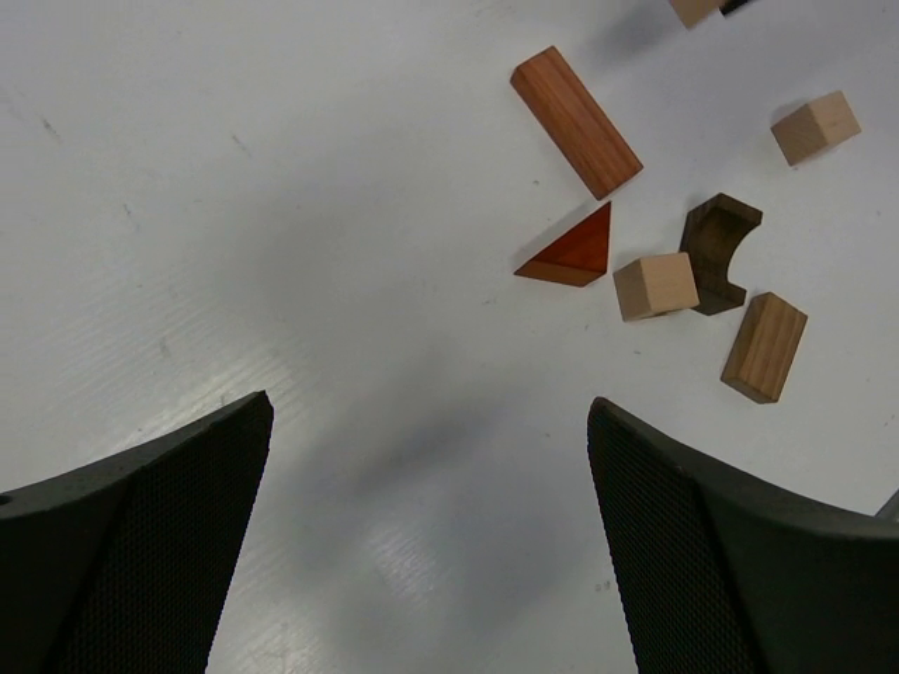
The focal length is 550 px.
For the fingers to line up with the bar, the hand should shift 7.6 centimeters right.
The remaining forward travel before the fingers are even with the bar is 21.3 centimeters.
